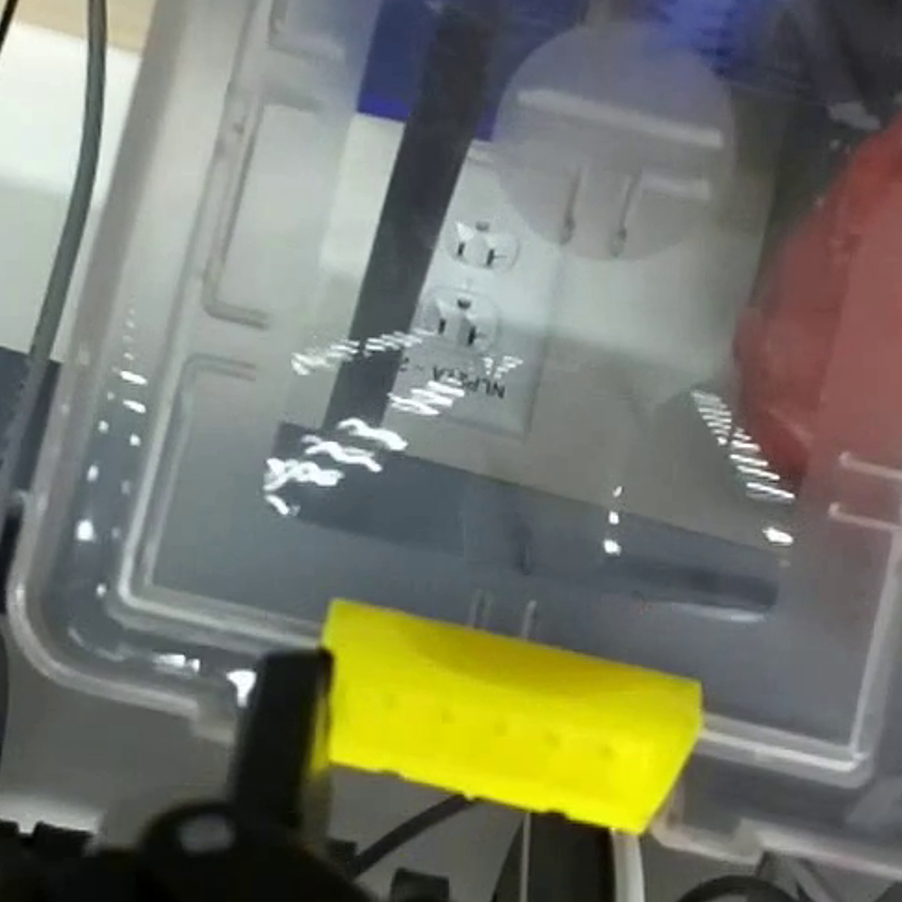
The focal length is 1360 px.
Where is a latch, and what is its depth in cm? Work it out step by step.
Location: (513, 715)
Edge pixels: (484, 800), (521, 641)
Size in the image = sqrt((521 - 484)^2 + (800 - 641)^2) = 163 px
Actual size ≈ 2.2 cm
Depth = focal length * actual size / size in the image = 1360 * 2.2 / 163 = 18.4 cm
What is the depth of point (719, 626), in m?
0.202
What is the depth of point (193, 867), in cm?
11.0
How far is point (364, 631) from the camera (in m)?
0.183
